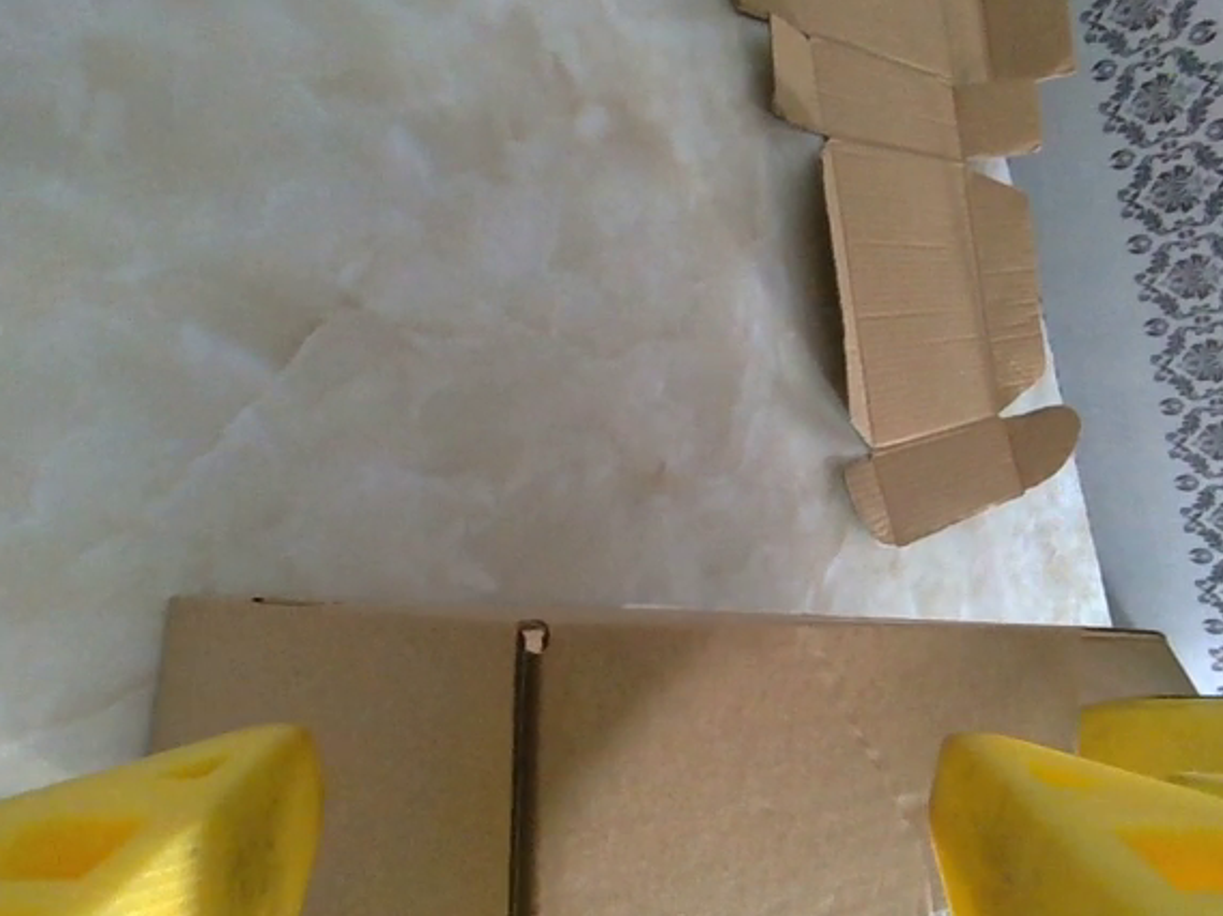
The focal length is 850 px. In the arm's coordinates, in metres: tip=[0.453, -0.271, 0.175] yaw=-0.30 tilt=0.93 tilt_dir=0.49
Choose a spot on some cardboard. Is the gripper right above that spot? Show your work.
Cardboard: pixel (699, 790)
Going straight down, the gripper lands at: (536, 751)
Error right in the picture ≈ 0.025 m
Error up in the picture ≈ -0.008 m
Picture right, in the arm's axes = (cos(yaw), sin(yaw)) = (cos(-0.30), sin(-0.30)) = (0.955, -0.296)
Picture up, in the arm's axes = (-sin(yaw), cos(yaw)) = (0.296, 0.955)
Move = error right · picture right + error up · picture up = 0.025 · (0.955, -0.296) + (-0.008) · (0.296, 0.955) = (0.022, -0.015) m
Target = tip + move = (0.453, -0.271) + (0.022, -0.015) = (0.475, -0.286) m
Length of the move = √(0.022² + (-0.015)²) = 0.027 m
Lined up (within 0.02 m)? 0.027 ≥ 0.02, so no
